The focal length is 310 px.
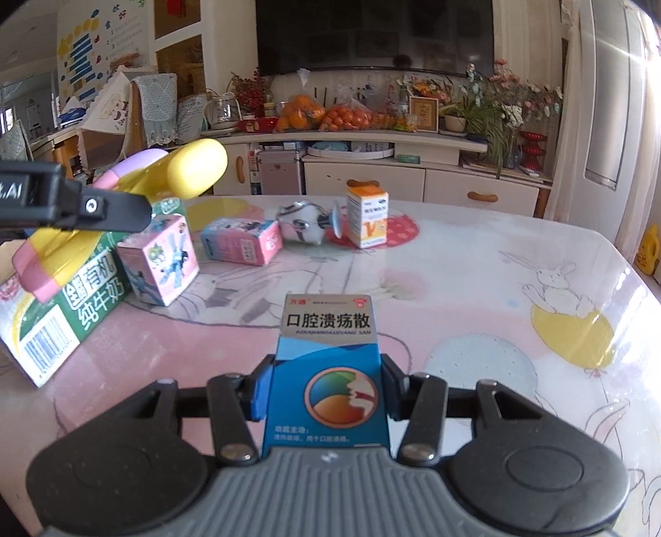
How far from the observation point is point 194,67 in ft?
4.36

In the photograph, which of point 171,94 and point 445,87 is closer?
point 445,87

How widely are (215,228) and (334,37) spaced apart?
1366mm

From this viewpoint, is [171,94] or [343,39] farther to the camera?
[171,94]

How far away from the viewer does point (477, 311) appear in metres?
0.25

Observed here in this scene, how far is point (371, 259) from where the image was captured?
32.3 centimetres

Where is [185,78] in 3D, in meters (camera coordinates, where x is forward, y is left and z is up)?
(1.377, 0.865, 1.256)

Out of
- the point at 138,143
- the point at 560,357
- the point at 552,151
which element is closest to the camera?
the point at 560,357

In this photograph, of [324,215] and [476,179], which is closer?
[324,215]

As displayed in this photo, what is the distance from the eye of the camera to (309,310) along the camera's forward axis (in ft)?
0.43

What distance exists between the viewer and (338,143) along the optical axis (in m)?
1.25

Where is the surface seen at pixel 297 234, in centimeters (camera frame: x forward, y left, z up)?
(33.3, 3.5, 5.8)

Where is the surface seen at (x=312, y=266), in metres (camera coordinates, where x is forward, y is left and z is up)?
(0.318, 0.017, 0.022)

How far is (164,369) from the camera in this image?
0.21 metres

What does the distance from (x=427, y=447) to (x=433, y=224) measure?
1.229 feet

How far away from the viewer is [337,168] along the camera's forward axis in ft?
4.10

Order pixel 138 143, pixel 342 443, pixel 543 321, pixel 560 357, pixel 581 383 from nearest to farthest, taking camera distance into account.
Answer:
pixel 342 443, pixel 581 383, pixel 560 357, pixel 543 321, pixel 138 143

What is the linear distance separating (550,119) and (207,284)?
151.7 cm

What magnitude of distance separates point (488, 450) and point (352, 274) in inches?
10.02

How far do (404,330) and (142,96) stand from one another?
163.8 cm

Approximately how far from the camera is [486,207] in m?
1.17

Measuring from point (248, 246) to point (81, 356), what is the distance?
208 mm

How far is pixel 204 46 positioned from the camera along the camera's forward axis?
124.0 centimetres
